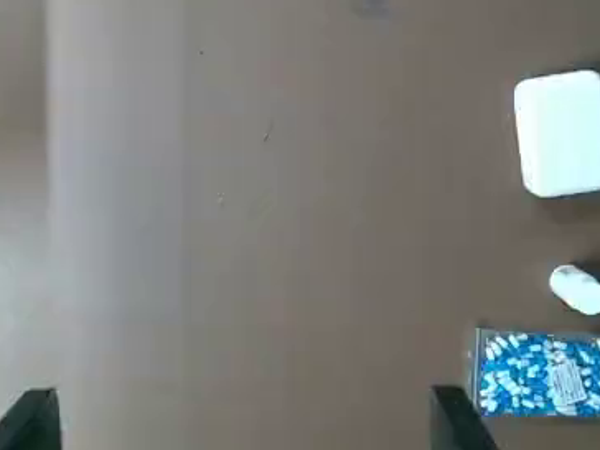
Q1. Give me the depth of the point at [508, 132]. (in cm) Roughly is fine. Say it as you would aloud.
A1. sixty centimetres

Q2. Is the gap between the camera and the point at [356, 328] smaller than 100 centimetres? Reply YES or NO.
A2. YES

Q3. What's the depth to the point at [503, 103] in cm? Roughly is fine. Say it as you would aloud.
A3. fifty-nine centimetres

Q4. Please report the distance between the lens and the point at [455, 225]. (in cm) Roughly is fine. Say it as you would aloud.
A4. sixty-two centimetres

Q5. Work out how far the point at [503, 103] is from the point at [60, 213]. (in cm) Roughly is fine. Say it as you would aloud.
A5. forty-four centimetres

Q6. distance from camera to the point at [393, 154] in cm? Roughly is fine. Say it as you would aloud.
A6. sixty centimetres

